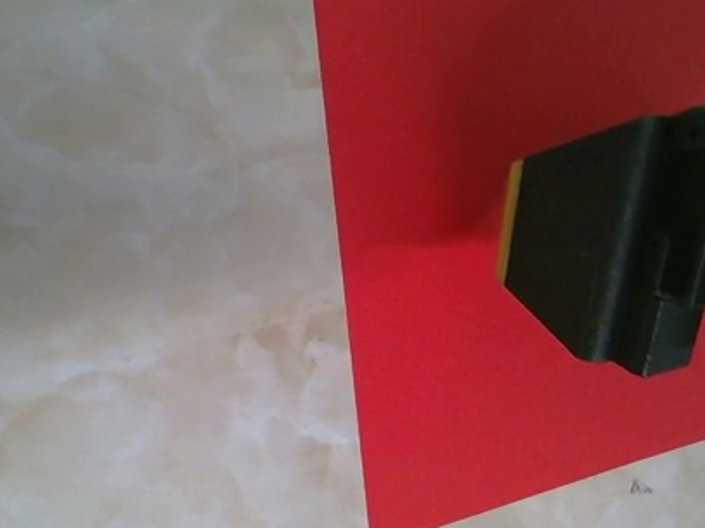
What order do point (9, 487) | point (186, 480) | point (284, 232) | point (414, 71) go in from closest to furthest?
point (9, 487) < point (186, 480) < point (284, 232) < point (414, 71)

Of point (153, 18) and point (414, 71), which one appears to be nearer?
point (153, 18)

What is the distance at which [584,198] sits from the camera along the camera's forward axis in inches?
6.94

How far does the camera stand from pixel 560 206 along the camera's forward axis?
18.3cm

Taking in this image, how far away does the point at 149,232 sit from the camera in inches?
6.94

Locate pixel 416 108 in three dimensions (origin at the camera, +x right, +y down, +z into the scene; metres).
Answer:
(0.020, -0.049, 0.226)

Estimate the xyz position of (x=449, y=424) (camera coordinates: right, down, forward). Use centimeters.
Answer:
(3.2, 5.3, 22.4)

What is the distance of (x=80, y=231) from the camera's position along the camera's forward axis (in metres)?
0.167

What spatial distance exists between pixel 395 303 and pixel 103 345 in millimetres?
91

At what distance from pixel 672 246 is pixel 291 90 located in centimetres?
10.9

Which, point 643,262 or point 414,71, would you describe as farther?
point 414,71

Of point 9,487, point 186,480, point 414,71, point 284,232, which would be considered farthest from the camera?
point 414,71

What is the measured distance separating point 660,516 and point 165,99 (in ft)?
0.810

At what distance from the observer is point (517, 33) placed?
0.826 ft

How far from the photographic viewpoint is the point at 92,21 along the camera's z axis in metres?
0.173

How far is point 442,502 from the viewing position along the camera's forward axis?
0.723 ft

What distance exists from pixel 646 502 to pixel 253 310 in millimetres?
186

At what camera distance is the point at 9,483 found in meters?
0.153

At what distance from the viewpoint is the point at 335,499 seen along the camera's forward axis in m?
0.199

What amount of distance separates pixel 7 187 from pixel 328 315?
0.094 metres

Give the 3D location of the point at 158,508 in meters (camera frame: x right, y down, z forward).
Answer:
(-0.051, 0.064, 0.171)

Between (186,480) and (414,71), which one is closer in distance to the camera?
(186,480)

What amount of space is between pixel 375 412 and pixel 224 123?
0.316ft
